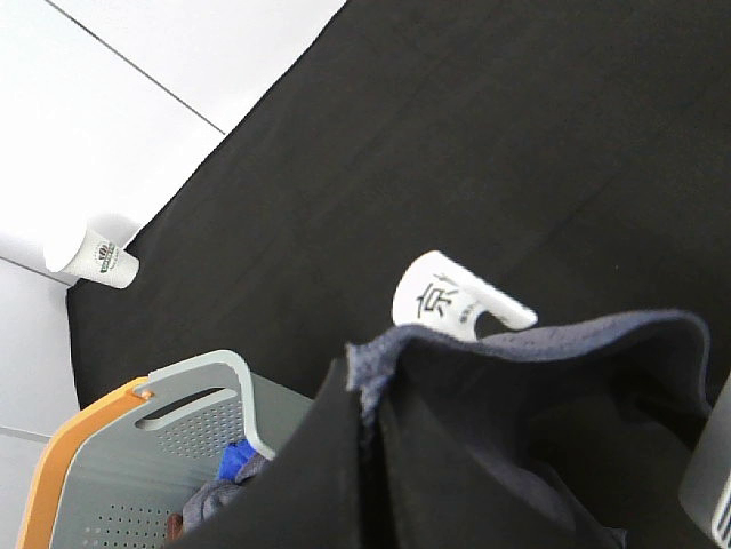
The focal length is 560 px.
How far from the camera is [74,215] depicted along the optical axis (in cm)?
97.9

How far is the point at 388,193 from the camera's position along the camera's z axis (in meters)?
0.674

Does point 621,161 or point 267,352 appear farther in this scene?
point 267,352

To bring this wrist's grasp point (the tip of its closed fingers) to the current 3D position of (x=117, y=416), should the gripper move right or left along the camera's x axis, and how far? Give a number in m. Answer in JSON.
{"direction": "left", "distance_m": 0.215}

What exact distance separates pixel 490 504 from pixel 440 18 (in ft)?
2.547

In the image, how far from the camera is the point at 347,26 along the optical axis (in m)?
0.893

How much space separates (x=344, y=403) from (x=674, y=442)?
38.4cm

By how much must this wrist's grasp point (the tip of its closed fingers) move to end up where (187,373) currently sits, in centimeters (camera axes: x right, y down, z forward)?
(-13.7, 6.5, 32.3)

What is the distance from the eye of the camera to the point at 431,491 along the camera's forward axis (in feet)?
0.232

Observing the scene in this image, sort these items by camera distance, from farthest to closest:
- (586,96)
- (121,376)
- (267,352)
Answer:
1. (121,376)
2. (267,352)
3. (586,96)

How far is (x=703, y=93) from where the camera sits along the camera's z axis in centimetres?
49.2

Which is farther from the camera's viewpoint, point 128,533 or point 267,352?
point 267,352

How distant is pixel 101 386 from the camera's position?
0.851 m

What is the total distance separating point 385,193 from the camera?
67.7 centimetres

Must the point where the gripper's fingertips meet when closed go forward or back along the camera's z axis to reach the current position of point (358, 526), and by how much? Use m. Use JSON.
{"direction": "back", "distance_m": 0.057}

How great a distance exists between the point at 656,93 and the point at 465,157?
191 mm

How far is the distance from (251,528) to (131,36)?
926 mm

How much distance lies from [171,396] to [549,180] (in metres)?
0.398

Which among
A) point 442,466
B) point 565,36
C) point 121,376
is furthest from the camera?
point 121,376

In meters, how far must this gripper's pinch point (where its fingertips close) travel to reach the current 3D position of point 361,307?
0.502

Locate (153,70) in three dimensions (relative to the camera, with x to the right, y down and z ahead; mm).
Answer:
(-329, -281, 891)

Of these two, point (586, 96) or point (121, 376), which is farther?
point (121, 376)

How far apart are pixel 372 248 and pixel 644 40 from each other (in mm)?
344

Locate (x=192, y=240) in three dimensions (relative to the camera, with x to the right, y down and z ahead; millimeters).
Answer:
(-271, -14, 897)

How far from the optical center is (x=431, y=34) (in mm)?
756

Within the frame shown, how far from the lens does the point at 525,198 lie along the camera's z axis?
55.4 centimetres

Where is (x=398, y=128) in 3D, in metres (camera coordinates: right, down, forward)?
(0.044, -0.153, 0.716)
